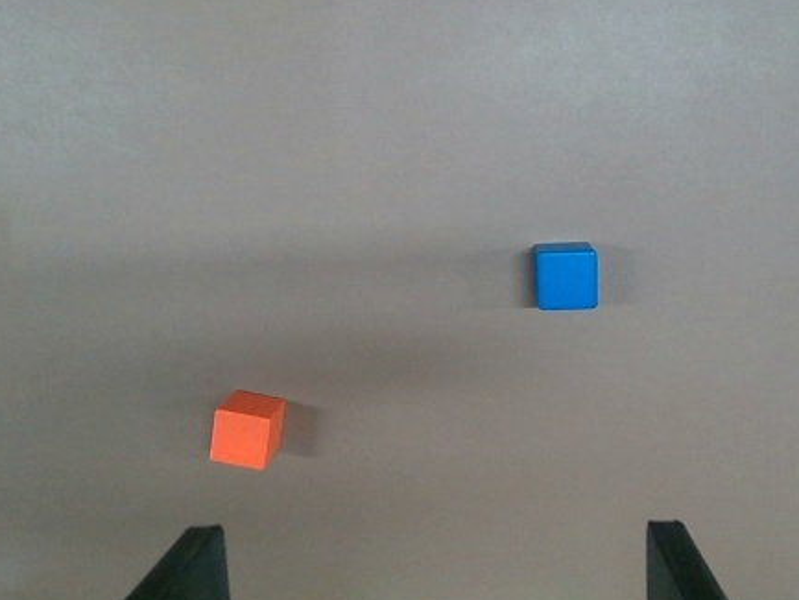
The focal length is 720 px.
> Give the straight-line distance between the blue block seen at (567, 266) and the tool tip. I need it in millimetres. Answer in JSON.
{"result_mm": 439}
